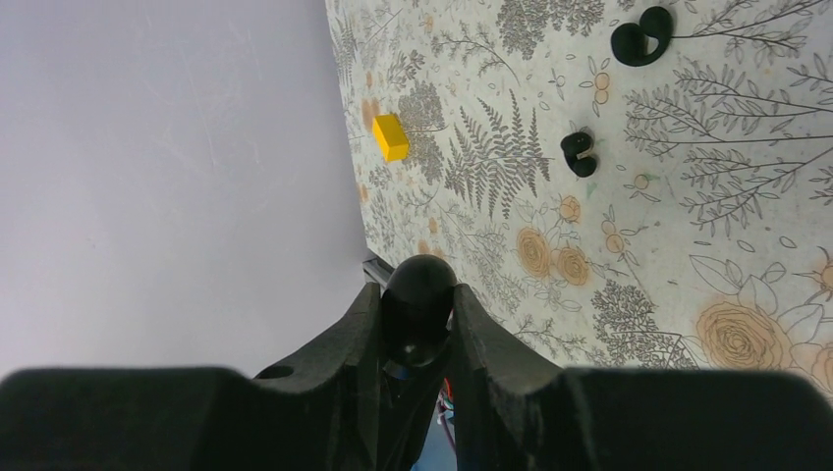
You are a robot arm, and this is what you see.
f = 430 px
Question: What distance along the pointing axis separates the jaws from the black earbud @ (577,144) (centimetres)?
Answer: About 11.5cm, forward only.

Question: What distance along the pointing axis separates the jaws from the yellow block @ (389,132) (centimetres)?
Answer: About 32.4cm, forward only.

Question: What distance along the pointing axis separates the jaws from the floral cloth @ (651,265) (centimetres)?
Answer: About 5.4cm, forward only.

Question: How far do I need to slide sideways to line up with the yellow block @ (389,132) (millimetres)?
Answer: Around 35mm to the left.

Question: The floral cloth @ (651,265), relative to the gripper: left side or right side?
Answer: Right for the floral cloth @ (651,265).

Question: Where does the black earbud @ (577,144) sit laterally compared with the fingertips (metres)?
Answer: 0.090m to the right, approximately.

